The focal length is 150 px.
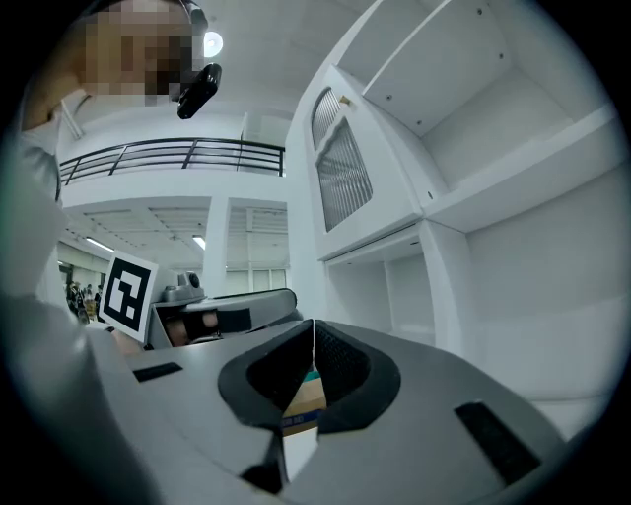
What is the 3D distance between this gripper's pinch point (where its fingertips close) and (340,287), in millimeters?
301

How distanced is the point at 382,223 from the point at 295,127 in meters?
2.318

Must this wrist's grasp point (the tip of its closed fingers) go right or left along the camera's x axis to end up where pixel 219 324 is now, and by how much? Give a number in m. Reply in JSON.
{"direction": "left", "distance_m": 0.074}

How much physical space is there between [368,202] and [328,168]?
0.208m

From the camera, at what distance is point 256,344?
0.070 meters

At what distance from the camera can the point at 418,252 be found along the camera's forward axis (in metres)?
0.347

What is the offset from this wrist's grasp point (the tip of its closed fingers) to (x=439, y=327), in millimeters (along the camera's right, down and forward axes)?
(160, 43, 33)

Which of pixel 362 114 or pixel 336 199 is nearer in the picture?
pixel 362 114

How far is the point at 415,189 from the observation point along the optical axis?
177mm

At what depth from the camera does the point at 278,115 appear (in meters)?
2.591

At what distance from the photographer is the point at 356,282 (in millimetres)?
419

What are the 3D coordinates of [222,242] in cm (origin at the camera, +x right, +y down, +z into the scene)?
(-102.5, -8.6, 148.9)

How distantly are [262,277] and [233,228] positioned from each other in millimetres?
2734

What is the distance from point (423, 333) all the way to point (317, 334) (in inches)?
16.59

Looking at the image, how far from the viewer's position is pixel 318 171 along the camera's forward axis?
435mm

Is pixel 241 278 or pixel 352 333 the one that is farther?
pixel 241 278

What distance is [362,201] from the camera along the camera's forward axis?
0.269 metres

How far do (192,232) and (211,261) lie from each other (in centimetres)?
191.1

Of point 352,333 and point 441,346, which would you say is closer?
point 352,333

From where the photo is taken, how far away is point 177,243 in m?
2.732

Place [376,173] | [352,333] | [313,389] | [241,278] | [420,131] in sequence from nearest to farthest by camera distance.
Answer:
[352,333], [376,173], [420,131], [313,389], [241,278]

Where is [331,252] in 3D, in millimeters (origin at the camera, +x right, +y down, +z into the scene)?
(39, 7, 351)

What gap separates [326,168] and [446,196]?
0.331 meters

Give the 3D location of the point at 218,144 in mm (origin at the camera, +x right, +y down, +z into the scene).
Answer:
(-1604, -1750, 1906)

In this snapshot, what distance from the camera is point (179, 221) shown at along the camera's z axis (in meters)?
2.154

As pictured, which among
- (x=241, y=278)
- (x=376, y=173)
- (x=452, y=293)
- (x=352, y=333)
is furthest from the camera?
(x=241, y=278)

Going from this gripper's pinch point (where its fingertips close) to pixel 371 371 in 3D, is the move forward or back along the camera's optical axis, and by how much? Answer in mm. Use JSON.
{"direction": "back", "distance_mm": 58}
